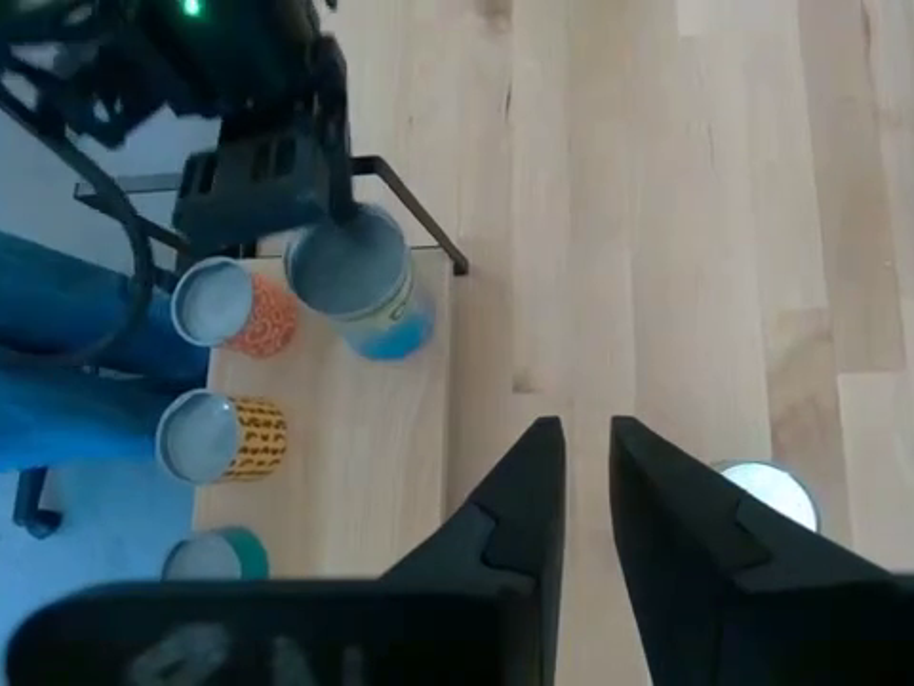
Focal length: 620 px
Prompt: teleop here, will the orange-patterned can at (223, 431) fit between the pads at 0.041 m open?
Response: Nope

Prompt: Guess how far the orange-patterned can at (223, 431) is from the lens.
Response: 0.414 m

